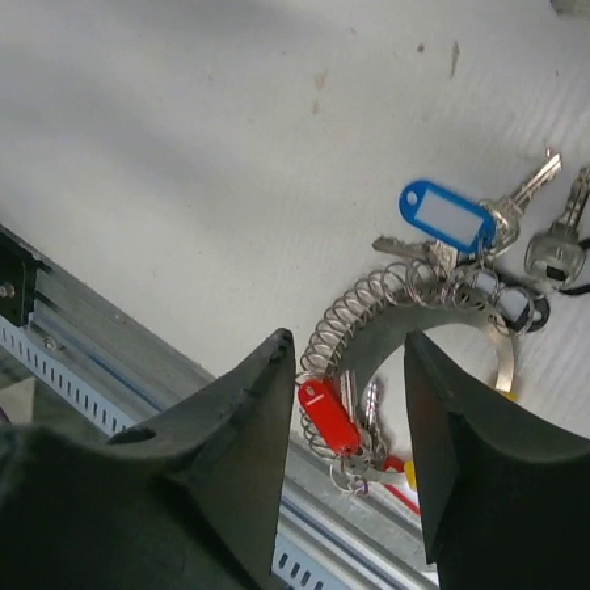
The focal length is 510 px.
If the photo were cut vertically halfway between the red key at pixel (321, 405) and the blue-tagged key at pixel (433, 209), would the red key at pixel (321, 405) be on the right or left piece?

left

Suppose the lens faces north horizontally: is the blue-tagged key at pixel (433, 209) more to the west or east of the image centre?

east

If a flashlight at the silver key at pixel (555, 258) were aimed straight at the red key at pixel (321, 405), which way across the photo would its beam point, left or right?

left

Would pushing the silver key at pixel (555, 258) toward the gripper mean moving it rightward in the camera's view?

no

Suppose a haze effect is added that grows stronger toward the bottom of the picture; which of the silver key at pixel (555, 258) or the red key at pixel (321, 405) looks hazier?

the red key

